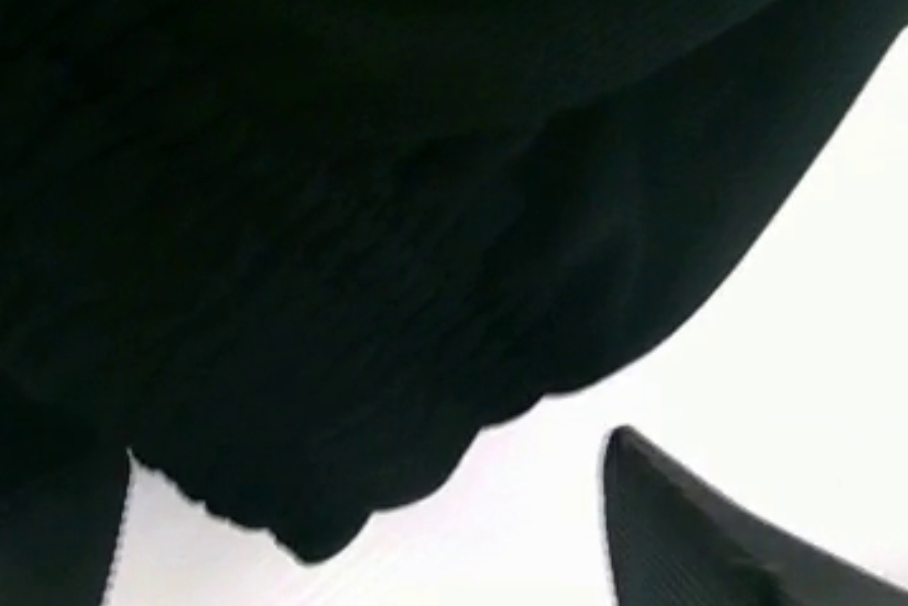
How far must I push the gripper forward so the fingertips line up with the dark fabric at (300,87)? ~1.9 centimeters
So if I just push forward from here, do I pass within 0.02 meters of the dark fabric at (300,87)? no
